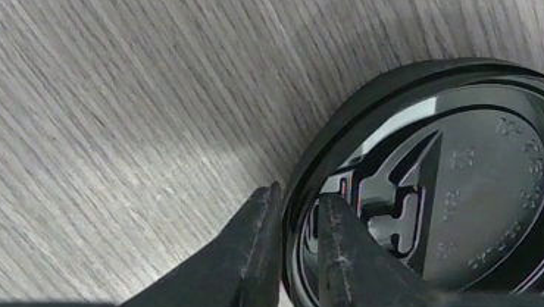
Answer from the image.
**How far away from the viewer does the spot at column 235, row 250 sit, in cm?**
10.6

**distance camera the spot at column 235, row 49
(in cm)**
15.1

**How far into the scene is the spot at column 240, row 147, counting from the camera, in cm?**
16.4

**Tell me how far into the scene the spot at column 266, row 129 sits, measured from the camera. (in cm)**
16.3

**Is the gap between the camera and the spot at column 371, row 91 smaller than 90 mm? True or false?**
False.

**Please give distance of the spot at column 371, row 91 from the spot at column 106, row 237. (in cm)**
7.7

